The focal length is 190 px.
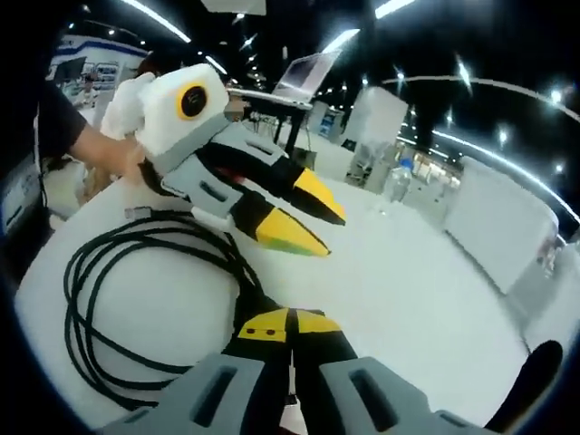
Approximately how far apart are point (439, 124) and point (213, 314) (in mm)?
5373

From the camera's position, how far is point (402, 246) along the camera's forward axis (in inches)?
12.03

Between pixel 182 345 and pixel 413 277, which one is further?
pixel 413 277

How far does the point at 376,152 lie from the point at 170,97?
4329 mm

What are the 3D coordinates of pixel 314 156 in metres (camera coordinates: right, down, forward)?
(0.164, -0.646, 1.923)

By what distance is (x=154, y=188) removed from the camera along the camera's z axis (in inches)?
6.07

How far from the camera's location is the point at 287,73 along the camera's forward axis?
0.681 m

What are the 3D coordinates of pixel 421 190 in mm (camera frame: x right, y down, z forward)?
(1875, -419, 2460)

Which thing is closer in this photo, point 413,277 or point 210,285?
point 210,285

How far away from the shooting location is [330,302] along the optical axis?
0.153 meters

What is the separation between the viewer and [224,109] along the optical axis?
12.9cm

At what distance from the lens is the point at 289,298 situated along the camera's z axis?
5.65 inches

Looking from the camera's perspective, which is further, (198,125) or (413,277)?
(413,277)

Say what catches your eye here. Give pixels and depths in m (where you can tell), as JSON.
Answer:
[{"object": "water bottle", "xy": [396, 186]}, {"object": "black data cable", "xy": [109, 299]}, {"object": "white table", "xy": [408, 299], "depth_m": 0.184}, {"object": "stand", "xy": [304, 77], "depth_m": 0.564}]

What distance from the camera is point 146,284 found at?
0.328 feet

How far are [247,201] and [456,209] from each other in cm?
68.9

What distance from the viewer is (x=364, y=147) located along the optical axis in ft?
13.206

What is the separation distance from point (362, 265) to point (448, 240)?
468 mm
